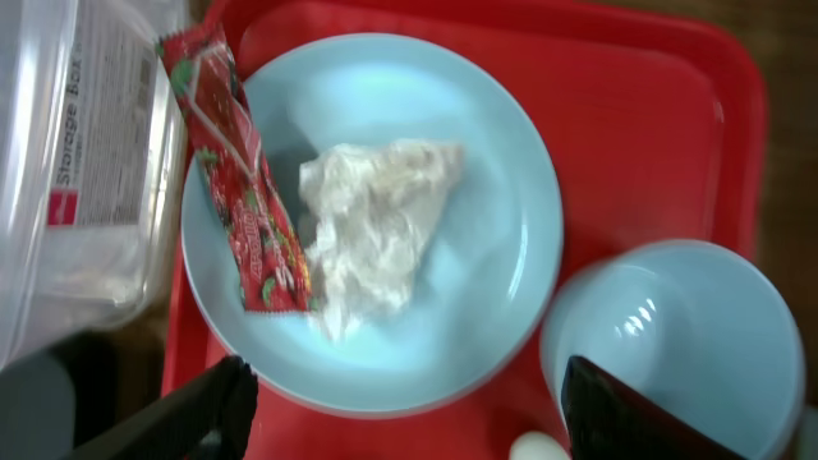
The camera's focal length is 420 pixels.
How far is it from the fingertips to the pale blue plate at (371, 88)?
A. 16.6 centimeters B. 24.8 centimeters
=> A. 16.6 centimeters
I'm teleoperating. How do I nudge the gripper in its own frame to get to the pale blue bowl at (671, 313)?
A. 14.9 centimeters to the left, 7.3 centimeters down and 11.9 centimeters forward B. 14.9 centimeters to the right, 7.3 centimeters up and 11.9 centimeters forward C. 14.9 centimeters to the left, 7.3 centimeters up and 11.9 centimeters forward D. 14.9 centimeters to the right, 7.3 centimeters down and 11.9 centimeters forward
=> D. 14.9 centimeters to the right, 7.3 centimeters down and 11.9 centimeters forward
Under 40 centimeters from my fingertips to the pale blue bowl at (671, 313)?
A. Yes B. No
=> A. Yes
